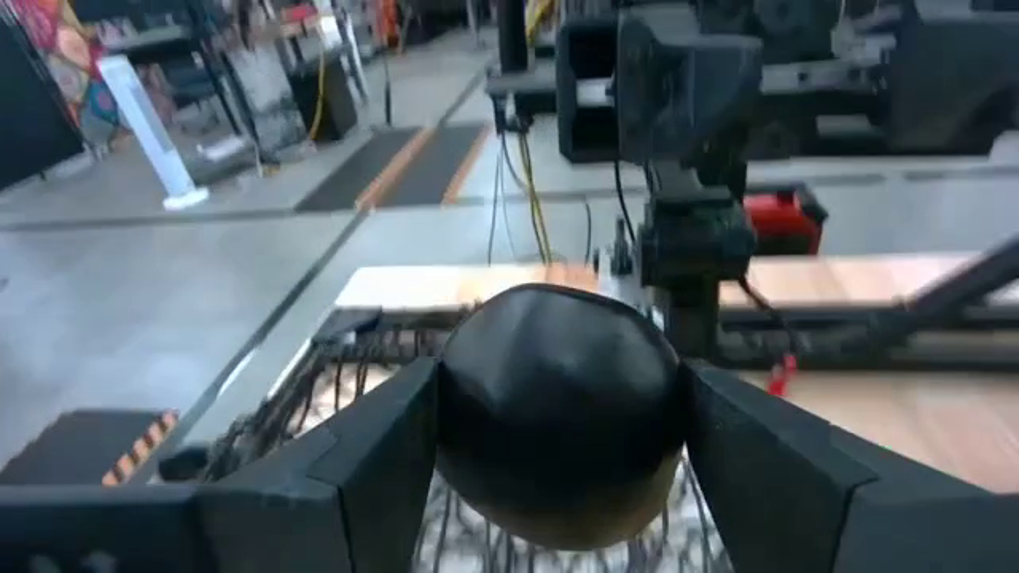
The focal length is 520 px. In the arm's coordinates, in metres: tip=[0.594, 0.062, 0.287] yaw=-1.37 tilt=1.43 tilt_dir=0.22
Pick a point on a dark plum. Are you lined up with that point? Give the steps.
Dark plum: pixel (558, 413)
Spot straight below the gripper: (561, 381)
Gap right in the picture ≈ -0.001 m
Gap up in the picture ≈ -0.017 m
Picture right, in the arm's axes = (cos(yaw), sin(yaw)) = (cos(-1.37), sin(-1.37)) = (0.199, -0.980)
Picture up, in the arm's axes = (-sin(yaw), cos(yaw)) = (0.980, 0.199)
Move = gap right × picture right + gap up × picture up = -0.001 × (0.199, -0.980) + (-0.017) × (0.980, 0.199) = (-0.017, -0.002) m
New position = tip + move = (0.594, 0.062) + (-0.017, -0.002) = (0.577, 0.060) m
Distance to move = √((-0.017)² + (-0.002)²) = 0.017 m
Lined up (within 0.02 m)? 0.017 < 0.02, so yes
